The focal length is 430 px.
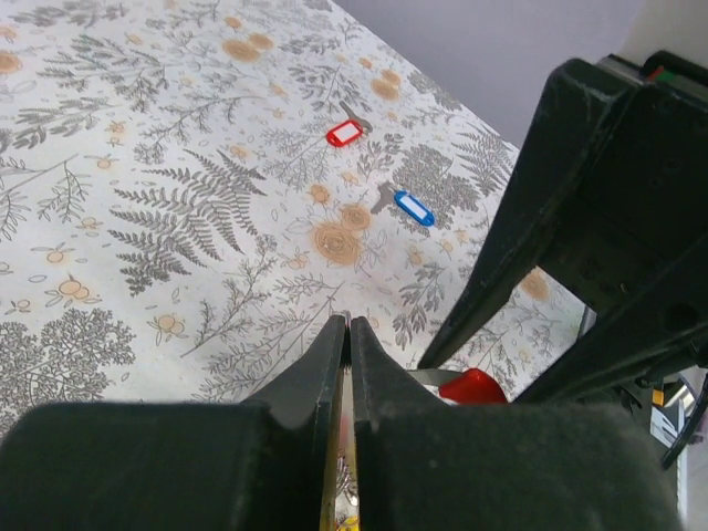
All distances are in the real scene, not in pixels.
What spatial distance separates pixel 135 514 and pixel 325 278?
31.5 centimetres

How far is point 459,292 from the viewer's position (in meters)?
0.397

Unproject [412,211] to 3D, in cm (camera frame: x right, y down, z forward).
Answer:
(5.5, -5.9, 43.1)

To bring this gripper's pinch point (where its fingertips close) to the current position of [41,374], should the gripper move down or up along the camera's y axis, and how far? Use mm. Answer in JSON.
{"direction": "down", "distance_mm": 37}

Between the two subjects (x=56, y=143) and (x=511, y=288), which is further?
(x=56, y=143)

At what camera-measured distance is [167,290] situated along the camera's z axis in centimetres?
28.4

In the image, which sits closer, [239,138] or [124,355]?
[124,355]

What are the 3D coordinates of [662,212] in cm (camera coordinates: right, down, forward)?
(9.7, -1.9, 13.5)

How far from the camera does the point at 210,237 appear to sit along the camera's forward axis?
32.1cm

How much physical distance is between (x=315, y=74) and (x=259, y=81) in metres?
0.082

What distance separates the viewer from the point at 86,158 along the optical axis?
315mm

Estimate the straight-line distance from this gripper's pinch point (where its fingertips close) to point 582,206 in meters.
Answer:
0.098

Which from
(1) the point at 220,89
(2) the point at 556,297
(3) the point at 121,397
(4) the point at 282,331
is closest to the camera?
(3) the point at 121,397

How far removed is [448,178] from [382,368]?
1.410 feet

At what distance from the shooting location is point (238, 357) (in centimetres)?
27.8

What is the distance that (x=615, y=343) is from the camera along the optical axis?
0.134 meters

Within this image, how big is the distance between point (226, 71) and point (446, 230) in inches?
11.00

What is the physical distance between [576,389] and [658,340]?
0.108 feet

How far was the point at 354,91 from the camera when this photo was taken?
0.519 m

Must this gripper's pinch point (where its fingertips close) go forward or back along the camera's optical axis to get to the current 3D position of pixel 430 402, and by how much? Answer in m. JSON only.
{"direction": "back", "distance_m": 0.071}

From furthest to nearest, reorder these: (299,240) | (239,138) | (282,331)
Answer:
1. (239,138)
2. (299,240)
3. (282,331)

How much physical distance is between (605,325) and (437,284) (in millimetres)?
256

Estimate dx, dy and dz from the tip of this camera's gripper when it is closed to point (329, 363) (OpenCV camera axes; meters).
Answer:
(-0.003, 0.003, -0.049)

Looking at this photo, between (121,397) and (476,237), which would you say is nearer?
(121,397)

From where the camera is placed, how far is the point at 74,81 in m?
0.351

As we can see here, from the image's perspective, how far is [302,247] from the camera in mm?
352

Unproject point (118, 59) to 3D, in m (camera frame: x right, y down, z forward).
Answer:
(-0.216, -0.193, 0.386)
